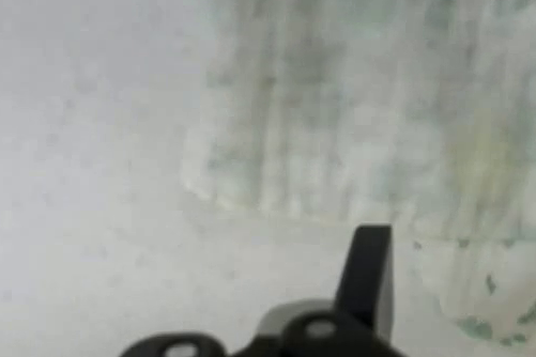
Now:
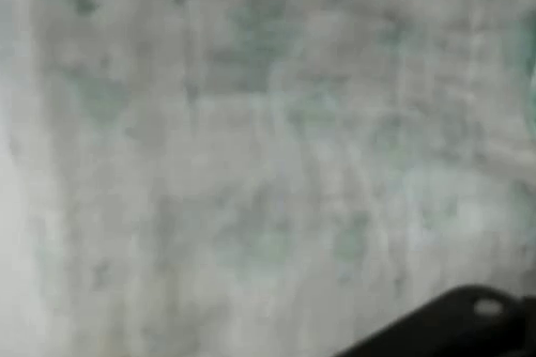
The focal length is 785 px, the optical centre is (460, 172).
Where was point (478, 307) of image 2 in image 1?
on the gripper
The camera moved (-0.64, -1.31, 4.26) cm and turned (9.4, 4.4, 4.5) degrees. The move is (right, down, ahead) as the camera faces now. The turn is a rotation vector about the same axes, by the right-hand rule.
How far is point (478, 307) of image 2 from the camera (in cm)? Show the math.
Same point in image 1: it moves with the camera, so can't triangulate
Depth by eye ~ 11.9 cm
